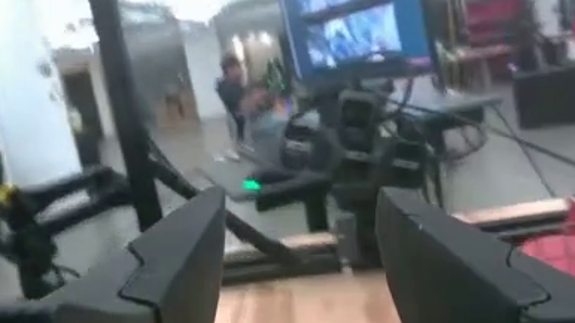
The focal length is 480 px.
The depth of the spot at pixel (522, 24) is 146.3 in.
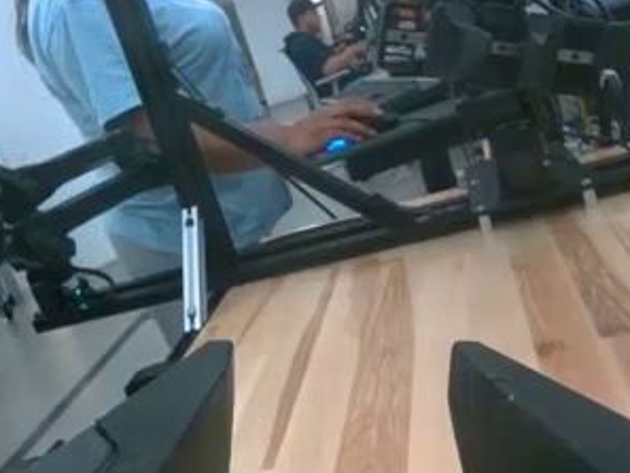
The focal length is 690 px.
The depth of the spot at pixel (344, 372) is 20.8 in.
